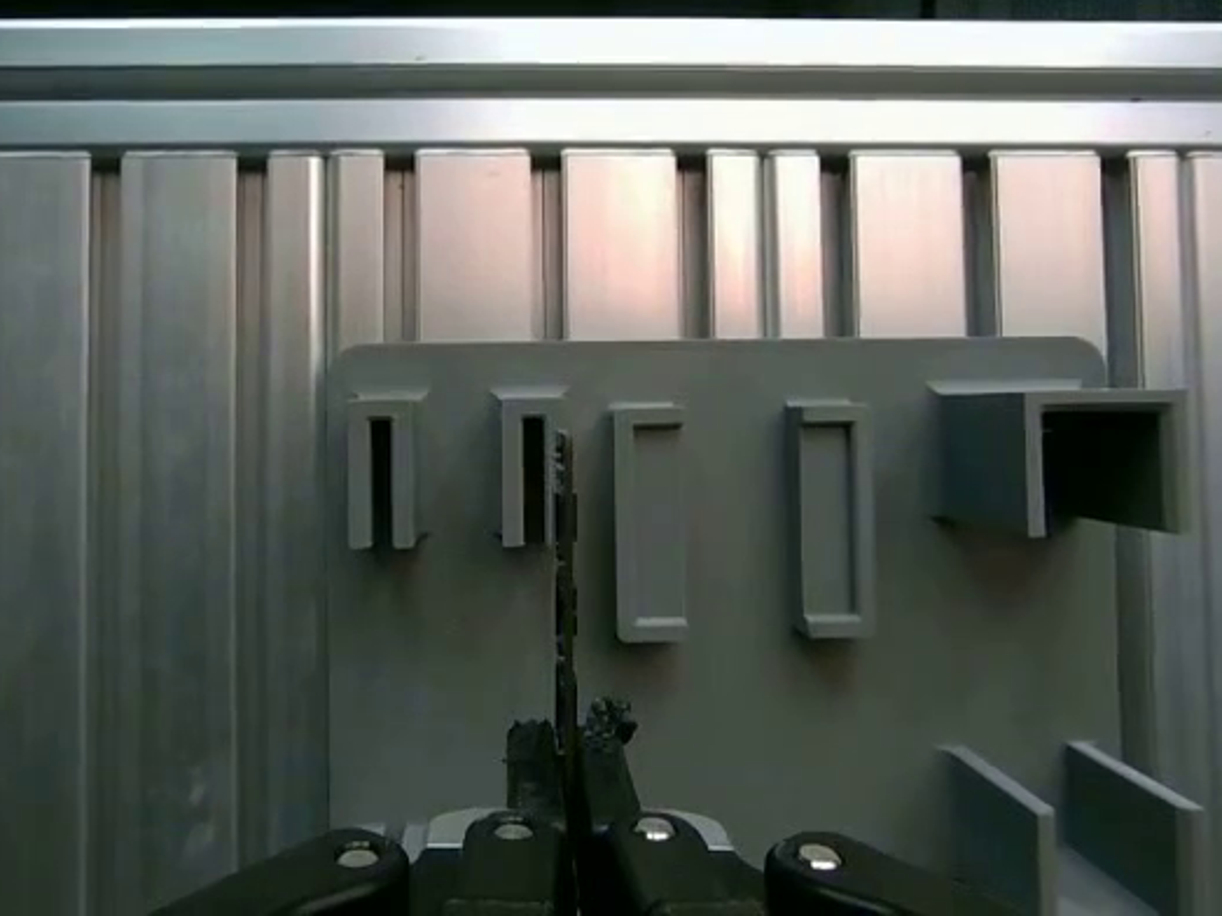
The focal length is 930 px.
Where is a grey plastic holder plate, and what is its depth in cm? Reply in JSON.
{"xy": [800, 634], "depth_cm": 24.1}
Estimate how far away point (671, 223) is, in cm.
25.1
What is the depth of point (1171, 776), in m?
0.25
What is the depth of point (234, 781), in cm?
24.3
